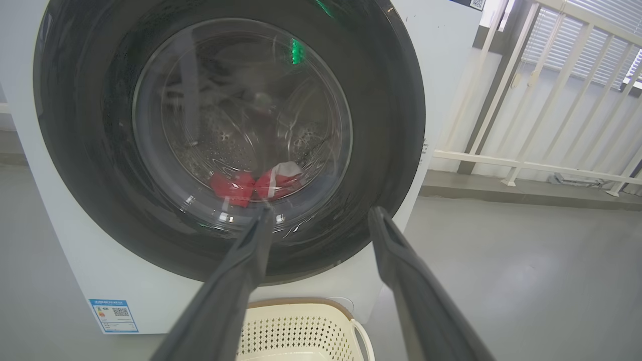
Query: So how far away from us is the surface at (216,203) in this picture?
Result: 42.8 cm.
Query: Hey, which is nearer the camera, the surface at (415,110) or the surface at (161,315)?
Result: The surface at (415,110).
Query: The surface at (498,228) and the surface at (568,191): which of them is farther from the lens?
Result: The surface at (568,191).
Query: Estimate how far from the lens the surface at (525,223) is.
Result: 126.1 cm.
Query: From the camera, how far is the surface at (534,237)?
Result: 113.7 cm.
